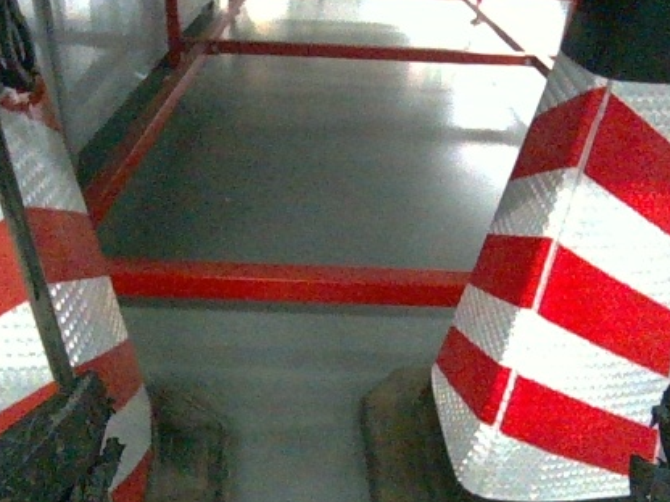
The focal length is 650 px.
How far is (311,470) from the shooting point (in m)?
0.784

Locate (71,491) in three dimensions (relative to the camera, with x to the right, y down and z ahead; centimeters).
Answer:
(-4.3, 3.9, 10.4)

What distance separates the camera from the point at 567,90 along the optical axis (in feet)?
1.755

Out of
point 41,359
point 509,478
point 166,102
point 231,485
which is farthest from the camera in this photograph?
point 166,102

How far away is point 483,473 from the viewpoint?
0.635 metres

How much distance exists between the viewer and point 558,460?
2.060 ft

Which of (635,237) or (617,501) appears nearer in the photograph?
(635,237)

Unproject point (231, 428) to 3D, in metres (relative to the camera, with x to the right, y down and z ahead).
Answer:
(-0.134, 0.229, 0.834)

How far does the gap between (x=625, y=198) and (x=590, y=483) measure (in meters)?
0.299

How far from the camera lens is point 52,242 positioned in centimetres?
46.2

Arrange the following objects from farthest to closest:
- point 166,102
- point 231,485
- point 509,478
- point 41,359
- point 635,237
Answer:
point 166,102
point 231,485
point 509,478
point 635,237
point 41,359

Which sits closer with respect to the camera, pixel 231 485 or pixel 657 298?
pixel 657 298

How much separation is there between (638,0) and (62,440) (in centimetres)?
49.9

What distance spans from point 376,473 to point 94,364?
0.381m

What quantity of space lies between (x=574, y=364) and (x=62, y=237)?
1.461ft

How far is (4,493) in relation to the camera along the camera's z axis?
74mm

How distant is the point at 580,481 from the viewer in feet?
2.100

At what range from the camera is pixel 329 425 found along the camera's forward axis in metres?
0.847

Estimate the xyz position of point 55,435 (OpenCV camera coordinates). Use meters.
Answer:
(-0.040, 0.027, 0.093)

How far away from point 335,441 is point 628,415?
1.176 ft

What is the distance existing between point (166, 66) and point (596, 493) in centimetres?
186.8

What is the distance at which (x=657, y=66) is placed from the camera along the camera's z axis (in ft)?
1.592

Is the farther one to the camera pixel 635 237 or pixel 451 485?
pixel 451 485
